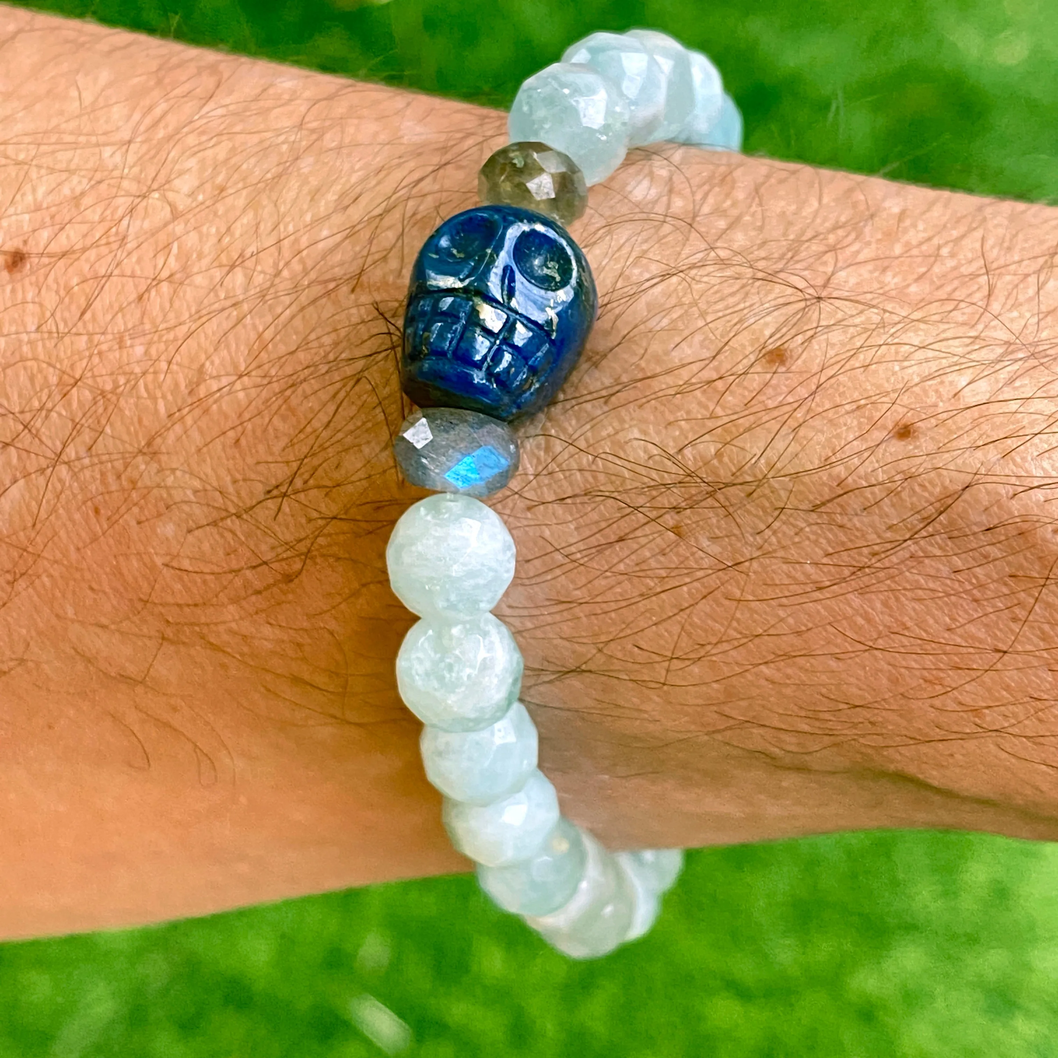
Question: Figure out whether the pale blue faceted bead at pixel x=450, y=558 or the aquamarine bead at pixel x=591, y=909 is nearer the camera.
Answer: The pale blue faceted bead.

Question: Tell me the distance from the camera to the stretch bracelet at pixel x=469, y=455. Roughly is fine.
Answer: Approximately 5 in.

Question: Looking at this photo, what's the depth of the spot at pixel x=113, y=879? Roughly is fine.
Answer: Approximately 6 in.

